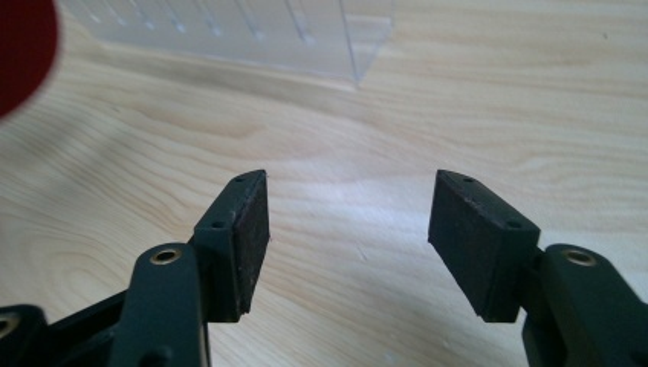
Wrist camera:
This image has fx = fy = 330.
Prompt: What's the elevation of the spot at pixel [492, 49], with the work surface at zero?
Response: It's 0.0 centimeters up.

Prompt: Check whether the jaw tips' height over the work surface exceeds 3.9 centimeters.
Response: yes

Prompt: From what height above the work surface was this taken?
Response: The camera is at 15.1 centimeters.

